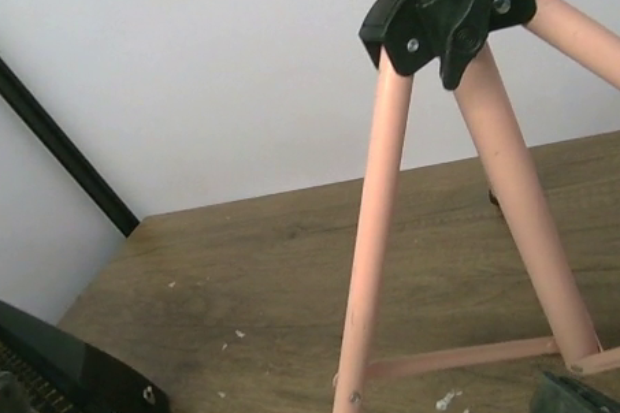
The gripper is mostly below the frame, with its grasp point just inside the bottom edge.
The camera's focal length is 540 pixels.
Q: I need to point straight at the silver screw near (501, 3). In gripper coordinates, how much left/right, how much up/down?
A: 7.5cm to the right, 6.0cm up
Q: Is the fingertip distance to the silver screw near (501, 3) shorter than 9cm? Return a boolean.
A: false
